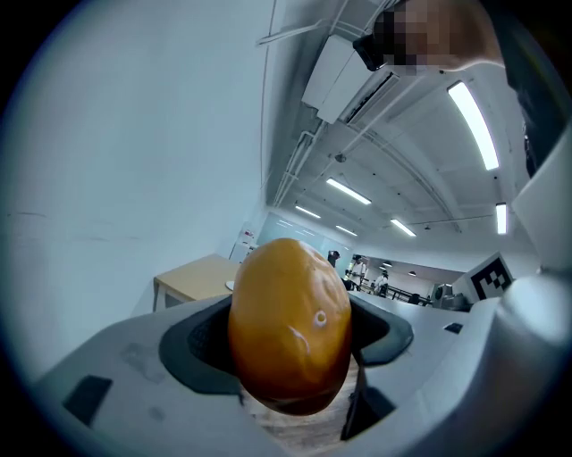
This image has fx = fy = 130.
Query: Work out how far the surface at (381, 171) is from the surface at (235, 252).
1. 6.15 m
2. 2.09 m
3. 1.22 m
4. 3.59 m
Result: 4
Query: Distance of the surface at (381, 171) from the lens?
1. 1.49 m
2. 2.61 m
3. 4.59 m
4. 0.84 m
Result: 2
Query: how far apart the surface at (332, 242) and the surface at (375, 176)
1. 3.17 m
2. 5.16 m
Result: 1
